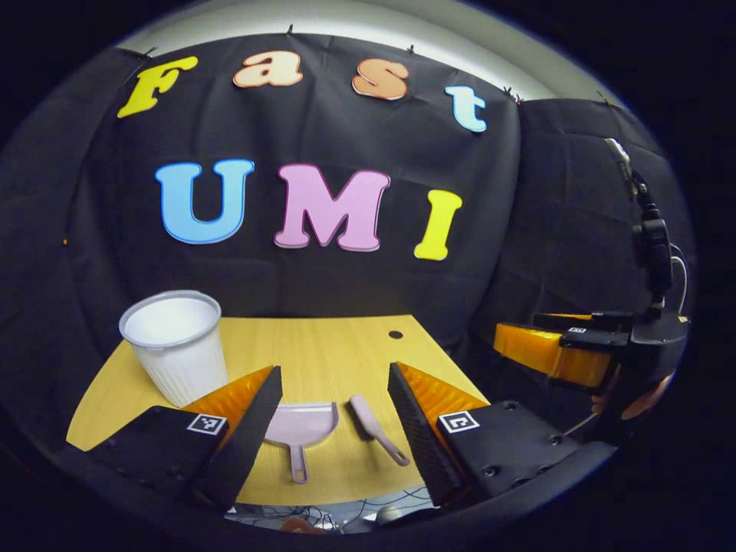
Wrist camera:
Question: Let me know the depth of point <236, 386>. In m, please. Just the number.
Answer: 0.098

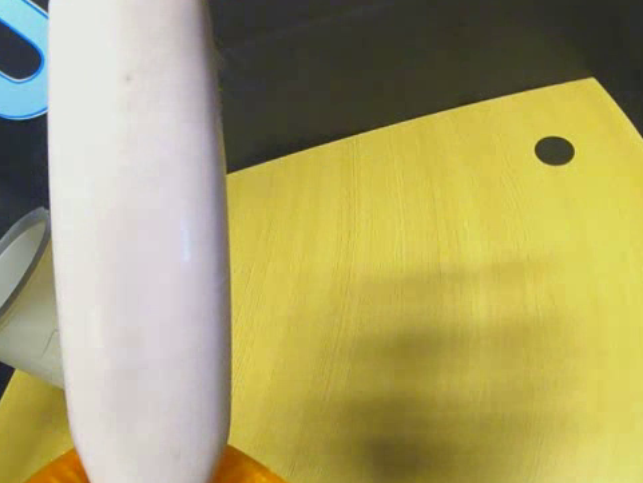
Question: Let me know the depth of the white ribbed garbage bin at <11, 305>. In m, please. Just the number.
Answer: 0.366

